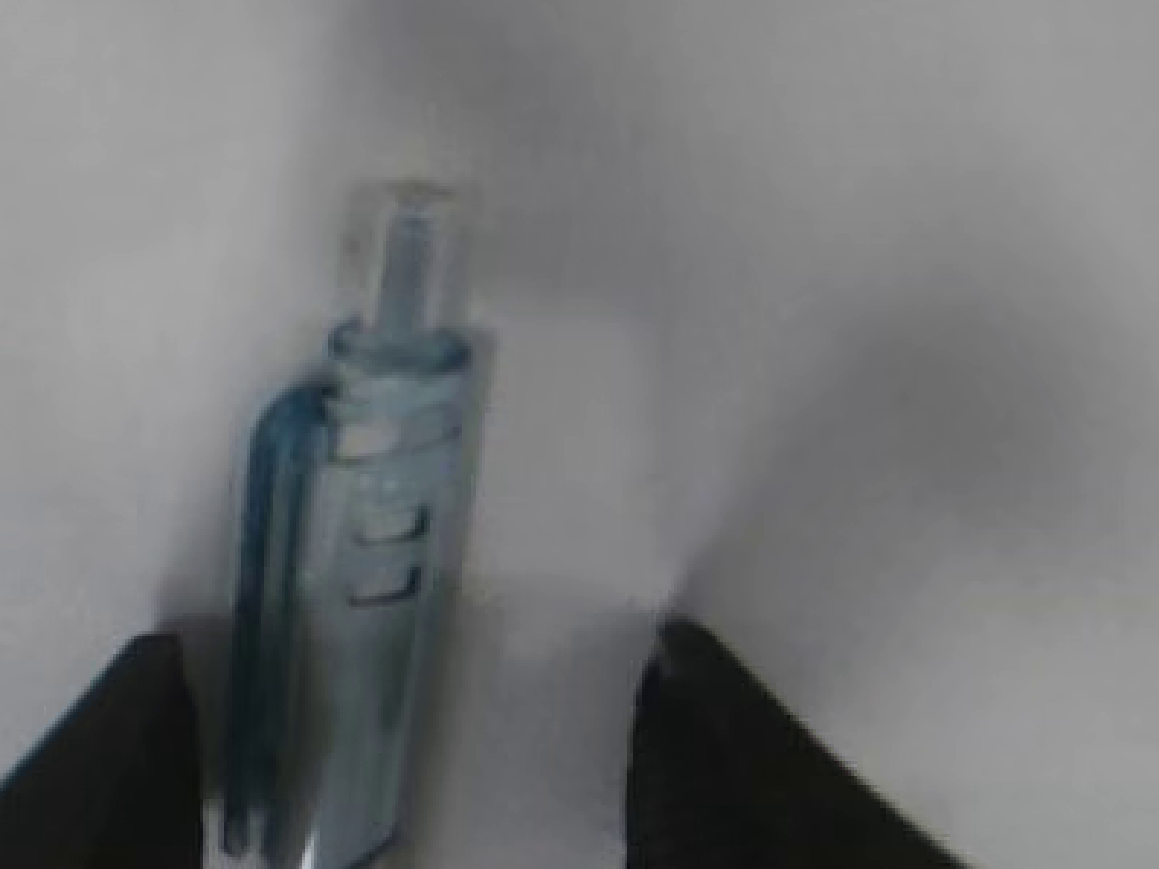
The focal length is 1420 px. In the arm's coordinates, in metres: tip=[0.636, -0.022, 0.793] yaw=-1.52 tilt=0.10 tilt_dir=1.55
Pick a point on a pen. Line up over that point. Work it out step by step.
Pen: pixel (358, 576)
Spot straight below the gripper: (408, 670)
Error right in the picture: about -0.002 m
Error up in the picture: about 0.016 m
Picture right, in the arm's axes = (cos(yaw), sin(yaw)) = (cos(-1.52), sin(-1.52)) = (0.051, -0.999)
Picture up, in the arm's axes = (-sin(yaw), cos(yaw)) = (0.999, 0.051)
Move = error right * picture right + error up * picture up = -0.002 * (0.051, -0.999) + 0.016 * (0.999, 0.051) = (0.016, 0.003) m
Goal = tip + move = (0.636, -0.022) + (0.016, 0.003) = (0.652, -0.019) m
Length of the move = sqrt(0.016^2 + 0.003^2) = 0.016 m
Lined up to begin with (within 0.02 m)? 0.016 < 0.02, so yes
